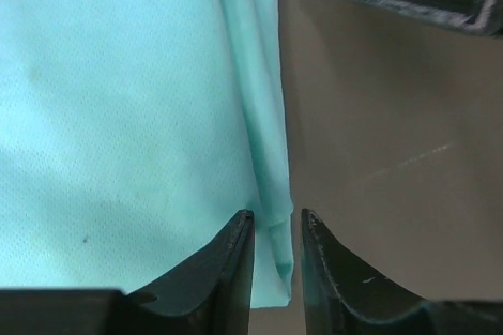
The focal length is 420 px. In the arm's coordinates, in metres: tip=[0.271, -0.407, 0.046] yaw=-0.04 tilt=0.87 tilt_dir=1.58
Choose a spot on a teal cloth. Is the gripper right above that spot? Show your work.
Teal cloth: pixel (104, 109)
Spot straight below the gripper: (279, 214)
Error right in the picture ≈ -0.062 m
Error up in the picture ≈ 0.041 m
Picture right, in the arm's axes = (cos(yaw), sin(yaw)) = (cos(-0.04), sin(-0.04)) = (0.999, -0.040)
Picture up, in the arm's axes = (-sin(yaw), cos(yaw)) = (0.040, 0.999)
Move = error right × picture right + error up × picture up = -0.062 × (0.999, -0.040) + 0.041 × (0.040, 0.999) = (-0.060, 0.043) m
New position = tip + move = (0.271, -0.407) + (-0.060, 0.043) = (0.211, -0.364) m
Length of the move = √((-0.060)² + 0.043²) = 0.074 m
Lined up (within 0.02 m)? 0.074 ≥ 0.02, so no
